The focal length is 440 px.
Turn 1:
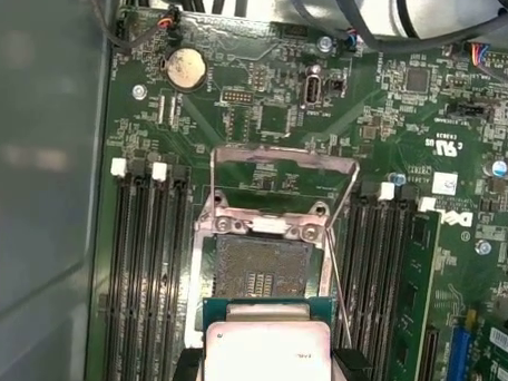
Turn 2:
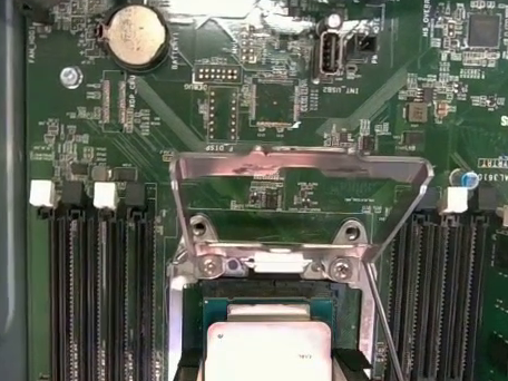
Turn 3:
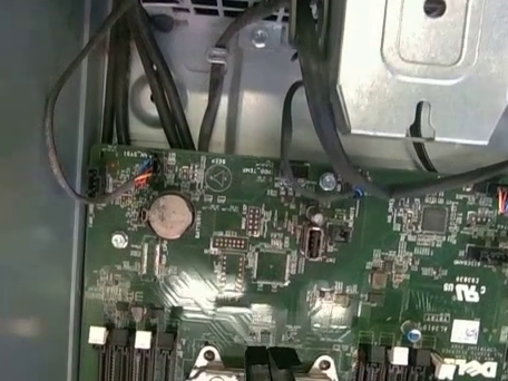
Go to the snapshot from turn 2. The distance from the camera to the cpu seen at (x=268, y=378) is 5.9 in.
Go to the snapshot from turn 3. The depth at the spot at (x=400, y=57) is 4.8 in.
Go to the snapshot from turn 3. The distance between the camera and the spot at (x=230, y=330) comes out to 8.4 in.
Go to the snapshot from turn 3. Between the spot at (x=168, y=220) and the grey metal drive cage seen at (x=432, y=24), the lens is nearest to the grey metal drive cage seen at (x=432, y=24).
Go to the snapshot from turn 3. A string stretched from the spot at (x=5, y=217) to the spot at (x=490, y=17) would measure 6.1 in.
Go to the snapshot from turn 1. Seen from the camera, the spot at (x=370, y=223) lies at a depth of 9.4 in.
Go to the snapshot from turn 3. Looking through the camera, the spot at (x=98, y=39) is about 7.0 in away.
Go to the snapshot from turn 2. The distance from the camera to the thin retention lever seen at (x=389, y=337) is 6.5 in.
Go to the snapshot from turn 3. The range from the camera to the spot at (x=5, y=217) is 5.4 in.
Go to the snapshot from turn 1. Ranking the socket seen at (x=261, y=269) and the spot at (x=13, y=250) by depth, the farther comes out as the socket seen at (x=261, y=269).
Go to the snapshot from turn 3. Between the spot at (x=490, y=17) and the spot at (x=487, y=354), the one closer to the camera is the spot at (x=490, y=17).
